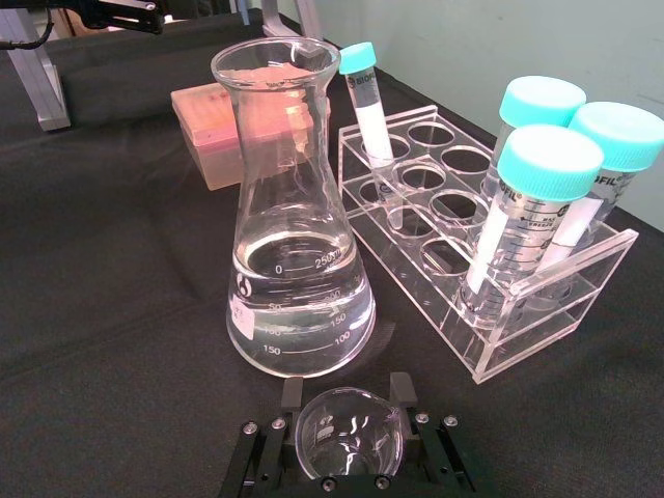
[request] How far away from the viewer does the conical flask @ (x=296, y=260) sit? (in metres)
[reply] About 0.18 m.
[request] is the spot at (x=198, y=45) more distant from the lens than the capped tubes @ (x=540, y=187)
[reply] Yes.
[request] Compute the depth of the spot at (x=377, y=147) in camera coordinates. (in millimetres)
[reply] About 249 mm.
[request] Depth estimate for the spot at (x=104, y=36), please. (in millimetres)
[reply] About 612 mm.
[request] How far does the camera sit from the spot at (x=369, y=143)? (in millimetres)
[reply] About 249 mm.
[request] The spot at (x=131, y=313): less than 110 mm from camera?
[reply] No.
